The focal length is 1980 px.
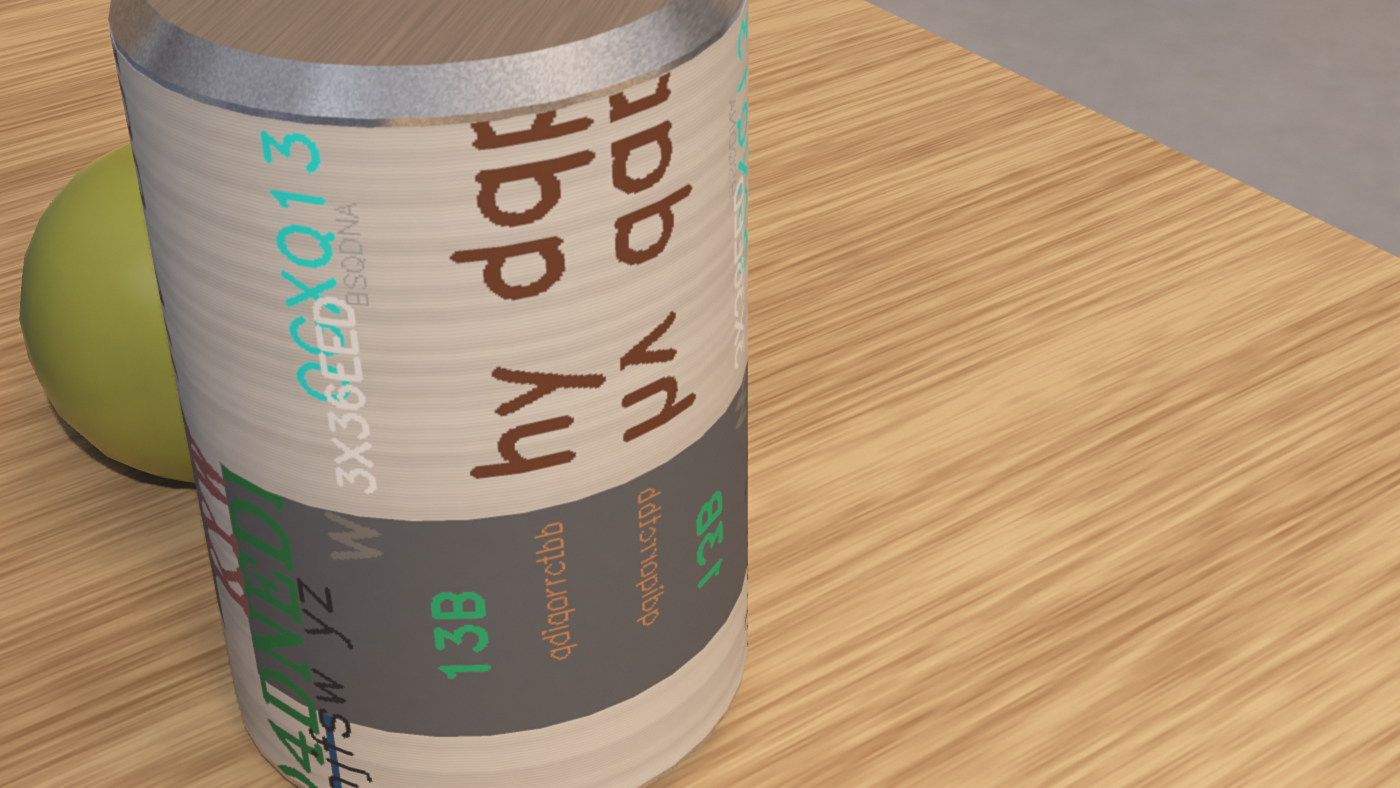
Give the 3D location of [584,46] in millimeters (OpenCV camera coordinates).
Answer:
(-12, -36, 207)

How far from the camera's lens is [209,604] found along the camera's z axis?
303 millimetres

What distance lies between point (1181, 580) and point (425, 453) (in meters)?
0.135

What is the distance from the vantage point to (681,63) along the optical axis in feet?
0.700

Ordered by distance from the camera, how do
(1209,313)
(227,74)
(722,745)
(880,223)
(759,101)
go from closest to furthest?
(227,74), (722,745), (1209,313), (880,223), (759,101)

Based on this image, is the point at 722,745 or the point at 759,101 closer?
the point at 722,745

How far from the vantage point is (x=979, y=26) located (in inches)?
84.77

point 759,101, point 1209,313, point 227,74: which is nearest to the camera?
point 227,74

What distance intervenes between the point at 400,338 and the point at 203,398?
0.034 metres

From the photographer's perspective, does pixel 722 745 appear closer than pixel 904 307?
Yes

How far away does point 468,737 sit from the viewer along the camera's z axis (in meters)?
0.248

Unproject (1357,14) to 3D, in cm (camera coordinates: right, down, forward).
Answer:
(72.1, -41.6, 216.7)

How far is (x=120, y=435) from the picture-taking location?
0.306 m

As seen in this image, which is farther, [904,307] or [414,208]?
[904,307]

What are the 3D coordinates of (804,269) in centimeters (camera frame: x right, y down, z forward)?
(2.0, -2.4, 38.7)

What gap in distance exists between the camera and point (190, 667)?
0.955 feet

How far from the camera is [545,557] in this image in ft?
0.770

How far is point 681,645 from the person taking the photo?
256 mm

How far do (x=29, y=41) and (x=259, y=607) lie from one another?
28.4 centimetres

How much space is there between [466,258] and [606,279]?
17mm

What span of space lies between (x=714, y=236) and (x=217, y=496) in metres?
0.070

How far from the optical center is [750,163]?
42.5cm
